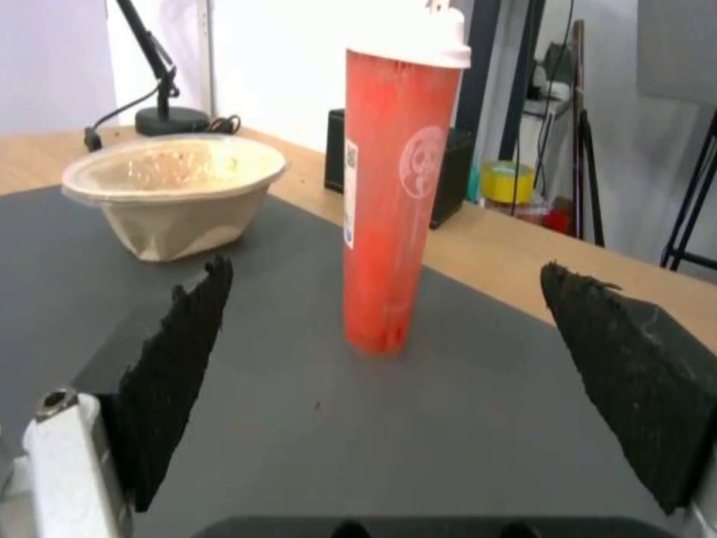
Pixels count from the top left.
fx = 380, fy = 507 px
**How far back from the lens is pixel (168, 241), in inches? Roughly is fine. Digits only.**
14

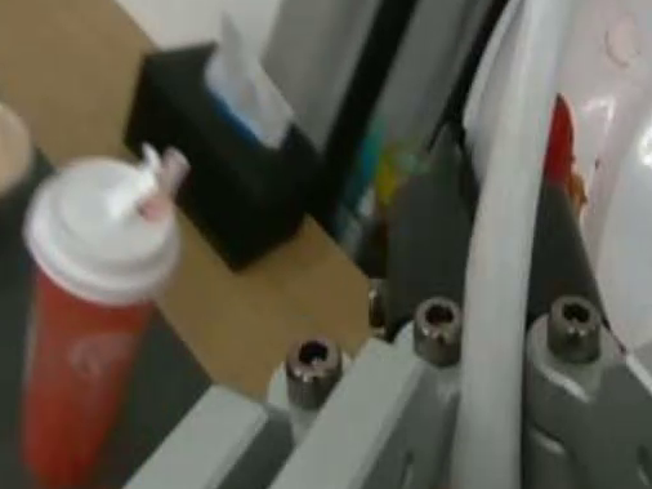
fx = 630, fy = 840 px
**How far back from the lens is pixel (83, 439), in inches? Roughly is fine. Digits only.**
19

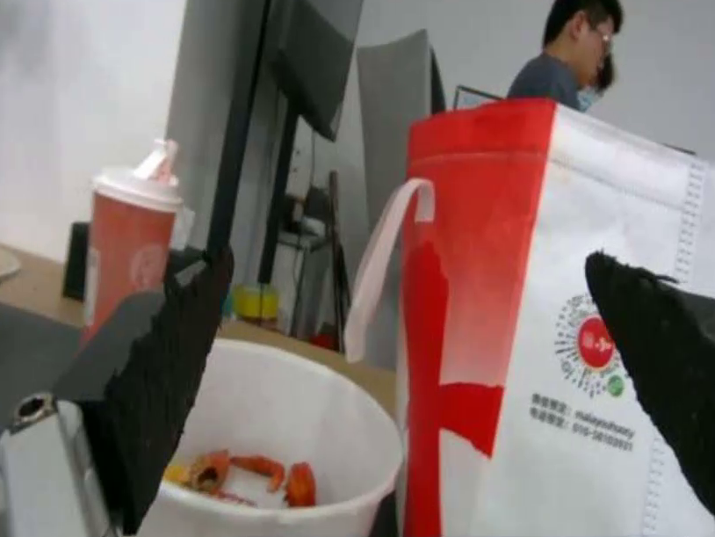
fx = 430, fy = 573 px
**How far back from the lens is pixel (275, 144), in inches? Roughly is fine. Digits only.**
57

